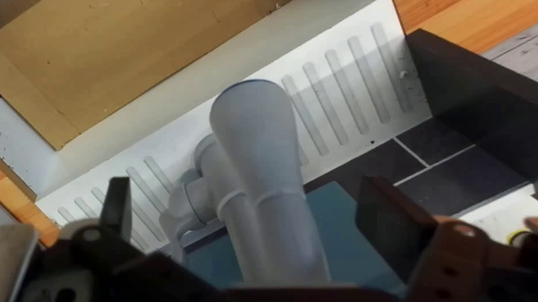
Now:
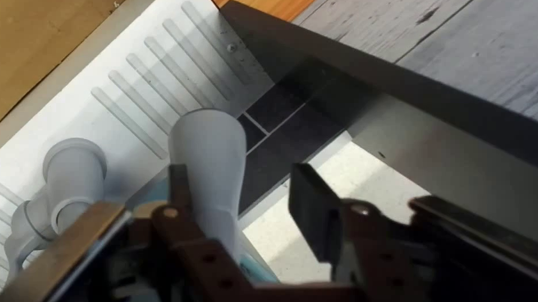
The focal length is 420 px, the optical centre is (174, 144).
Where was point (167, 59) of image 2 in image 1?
[340, 74]
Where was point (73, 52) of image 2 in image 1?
[224, 43]
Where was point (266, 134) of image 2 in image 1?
[425, 166]
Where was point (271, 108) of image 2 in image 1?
[430, 141]
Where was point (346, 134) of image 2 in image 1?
[530, 187]
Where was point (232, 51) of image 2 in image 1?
[404, 78]
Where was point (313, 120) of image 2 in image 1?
[488, 164]
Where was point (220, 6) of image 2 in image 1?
[407, 32]
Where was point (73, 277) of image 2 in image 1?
on the gripper
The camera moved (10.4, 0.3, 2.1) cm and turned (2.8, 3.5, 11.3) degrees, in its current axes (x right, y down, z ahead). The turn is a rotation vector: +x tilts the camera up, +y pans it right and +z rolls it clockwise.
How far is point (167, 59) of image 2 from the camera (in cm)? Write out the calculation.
In image 1: (340, 74)
Lens distortion: small
Without the rotation = (340, 74) rotated by (-2.8, -3.5, -11.3) degrees = (296, 68)
Shift in x = 296 − 167 = 129 px
Pixels from centre = 296 − 174 = 122 px
Depth = (focal length × move right − pixels from centre × move ahead) / shift = (420 × 10.4 − 122 × 2.1) / 129 = (4368 − 256.2) / 129 = 4111.8 / 129 = 31.9 cm
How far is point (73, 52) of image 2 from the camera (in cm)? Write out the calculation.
In image 1: (224, 43)
Lens distortion: small
Without the rotation = (224, 43) rotated by (-2.8, -3.5, -11.3) degrees = (179, 60)
Shift in x = 179 − 73 = 106 px
Pixels from centre = 179 − 174 = 5 px
Depth = (focal length × move right − pixels from centre × move ahead) / shift = (420 × 10.4 − 5 × 2.1) / 106 = (4368 − 10.5) / 106 = 4357.5 / 106 = 41.1 cm
